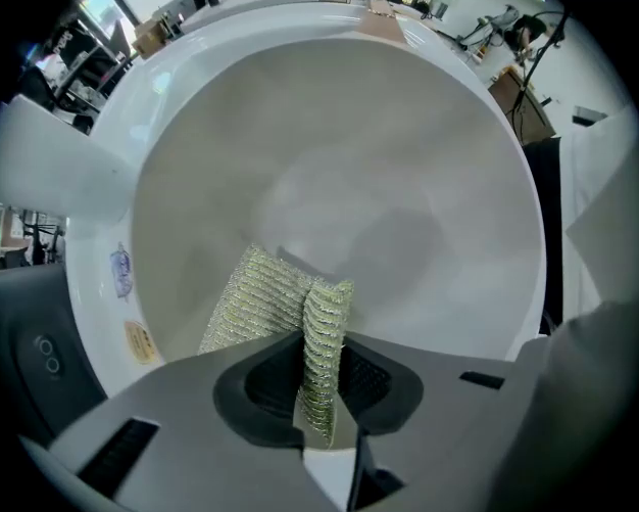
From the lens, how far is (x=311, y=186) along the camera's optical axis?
0.14 metres

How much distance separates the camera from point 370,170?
13.1 cm

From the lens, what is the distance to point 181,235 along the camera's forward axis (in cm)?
14.4

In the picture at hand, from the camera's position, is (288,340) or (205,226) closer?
(288,340)

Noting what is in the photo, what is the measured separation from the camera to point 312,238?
0.13 meters

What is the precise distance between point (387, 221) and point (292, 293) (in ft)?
0.33

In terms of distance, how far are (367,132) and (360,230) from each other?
0.10 metres

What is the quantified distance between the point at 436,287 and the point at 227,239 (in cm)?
20.4

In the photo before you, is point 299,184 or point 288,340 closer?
point 288,340

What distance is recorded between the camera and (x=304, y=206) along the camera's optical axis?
13.5 cm

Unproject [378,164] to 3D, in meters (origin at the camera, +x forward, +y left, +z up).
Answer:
(0.130, -0.056, 0.088)

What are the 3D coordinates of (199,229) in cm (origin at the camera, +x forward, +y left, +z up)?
(14.4, 13.2, 2.9)

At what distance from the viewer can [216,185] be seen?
145mm

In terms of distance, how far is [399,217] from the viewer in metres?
0.13

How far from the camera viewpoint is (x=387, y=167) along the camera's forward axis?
0.13 metres

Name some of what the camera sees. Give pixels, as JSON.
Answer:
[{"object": "folded silver-yellow mesh scrubber", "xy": [263, 299]}]

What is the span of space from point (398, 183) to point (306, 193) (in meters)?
0.09
